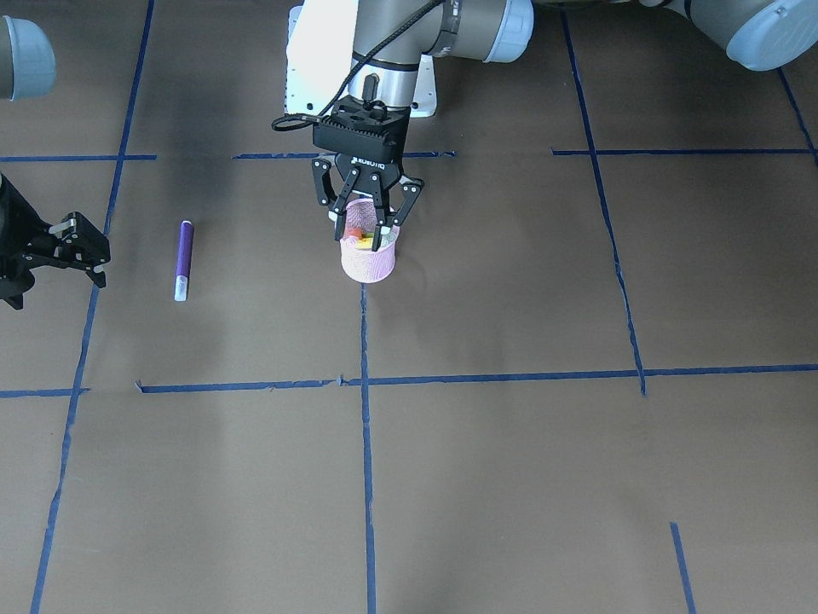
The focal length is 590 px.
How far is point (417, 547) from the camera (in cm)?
75.0
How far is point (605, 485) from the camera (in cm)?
78.7
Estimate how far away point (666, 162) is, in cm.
101.8
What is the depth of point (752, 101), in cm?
108.5
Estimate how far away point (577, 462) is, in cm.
80.5
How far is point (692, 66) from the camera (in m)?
1.121
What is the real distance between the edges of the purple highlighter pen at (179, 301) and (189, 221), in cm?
13.2
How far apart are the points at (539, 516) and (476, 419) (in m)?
0.148
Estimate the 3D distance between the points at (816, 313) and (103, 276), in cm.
101.4
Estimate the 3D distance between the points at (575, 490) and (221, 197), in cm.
69.5
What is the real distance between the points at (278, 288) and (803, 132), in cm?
97.6
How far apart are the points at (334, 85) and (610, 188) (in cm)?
51.0
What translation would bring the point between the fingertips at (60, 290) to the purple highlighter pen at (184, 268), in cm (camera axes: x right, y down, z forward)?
6.0, -4.1, 21.5
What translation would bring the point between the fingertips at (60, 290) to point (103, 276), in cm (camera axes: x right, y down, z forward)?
5.2, -1.5, -0.8
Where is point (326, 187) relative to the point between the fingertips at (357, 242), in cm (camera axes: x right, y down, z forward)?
-3.5, -6.4, -3.7
